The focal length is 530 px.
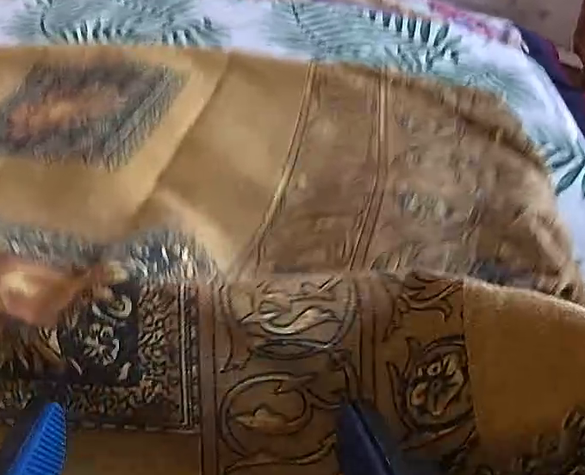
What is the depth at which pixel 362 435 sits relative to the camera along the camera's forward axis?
4.04 inches

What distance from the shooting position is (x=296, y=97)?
275 mm

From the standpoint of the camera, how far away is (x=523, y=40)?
1.276m

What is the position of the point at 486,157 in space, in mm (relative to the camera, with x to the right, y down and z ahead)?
(91, -38, 242)

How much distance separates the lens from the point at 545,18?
1835mm

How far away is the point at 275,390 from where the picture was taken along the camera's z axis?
0.125 metres

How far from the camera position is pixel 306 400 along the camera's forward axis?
0.123 m

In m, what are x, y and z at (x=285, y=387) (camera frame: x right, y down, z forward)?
(-0.001, 0.035, 0.125)

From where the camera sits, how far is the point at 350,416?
109mm

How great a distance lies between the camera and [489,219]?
206 mm

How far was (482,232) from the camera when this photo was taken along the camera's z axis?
201mm

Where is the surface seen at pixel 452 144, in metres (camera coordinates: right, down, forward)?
(0.077, -0.045, 0.250)
